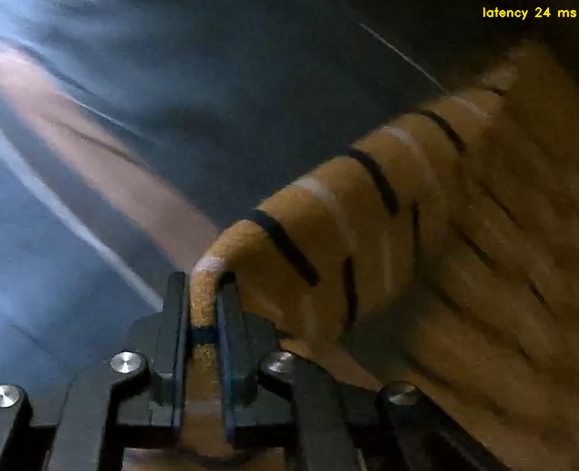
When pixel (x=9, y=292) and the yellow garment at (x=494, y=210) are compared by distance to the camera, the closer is pixel (x=9, y=292).
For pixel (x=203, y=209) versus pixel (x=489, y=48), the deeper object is pixel (x=489, y=48).
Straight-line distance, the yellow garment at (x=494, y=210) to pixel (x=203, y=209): 17.3 cm.
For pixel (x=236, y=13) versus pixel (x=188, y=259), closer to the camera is pixel (x=188, y=259).
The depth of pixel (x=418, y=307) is 20.2 cm.
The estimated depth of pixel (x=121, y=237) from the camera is 18.1 cm.
